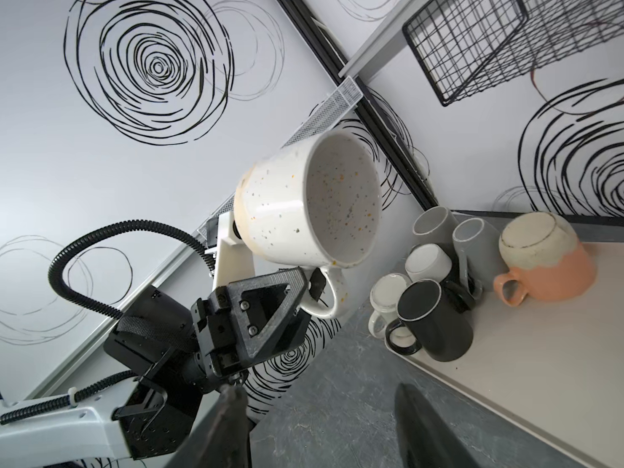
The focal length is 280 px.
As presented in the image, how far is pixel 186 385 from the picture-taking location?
1.002 ft

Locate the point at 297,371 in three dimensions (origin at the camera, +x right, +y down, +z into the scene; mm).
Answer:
(-37, 346, 758)

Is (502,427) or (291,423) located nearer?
(502,427)

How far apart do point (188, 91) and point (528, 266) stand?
70.6cm

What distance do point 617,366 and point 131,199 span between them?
81.1cm

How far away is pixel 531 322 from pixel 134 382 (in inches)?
20.21

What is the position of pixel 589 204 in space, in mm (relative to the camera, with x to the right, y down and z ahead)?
(463, -47, 455)

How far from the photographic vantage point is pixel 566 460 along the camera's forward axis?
10.72 inches

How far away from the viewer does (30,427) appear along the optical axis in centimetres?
29.3

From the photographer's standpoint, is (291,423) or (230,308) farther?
(291,423)

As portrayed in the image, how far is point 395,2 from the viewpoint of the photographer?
489mm

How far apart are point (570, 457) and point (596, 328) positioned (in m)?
0.148

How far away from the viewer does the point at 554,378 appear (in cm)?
32.4

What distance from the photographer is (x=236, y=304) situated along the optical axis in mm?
247

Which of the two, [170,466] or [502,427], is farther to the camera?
[502,427]

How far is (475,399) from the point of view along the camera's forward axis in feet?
1.186

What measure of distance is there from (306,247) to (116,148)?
24.01 inches

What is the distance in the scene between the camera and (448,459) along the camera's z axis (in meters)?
0.060

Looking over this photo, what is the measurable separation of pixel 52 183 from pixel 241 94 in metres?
0.417

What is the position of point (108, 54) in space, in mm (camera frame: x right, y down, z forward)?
(-411, -341, 590)

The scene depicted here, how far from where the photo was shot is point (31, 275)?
1.924 ft

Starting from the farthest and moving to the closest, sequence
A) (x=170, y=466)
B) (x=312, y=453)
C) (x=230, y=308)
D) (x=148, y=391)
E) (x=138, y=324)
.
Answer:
(x=312, y=453) > (x=148, y=391) > (x=138, y=324) > (x=230, y=308) > (x=170, y=466)

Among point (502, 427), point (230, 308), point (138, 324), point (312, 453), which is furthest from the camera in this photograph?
point (312, 453)
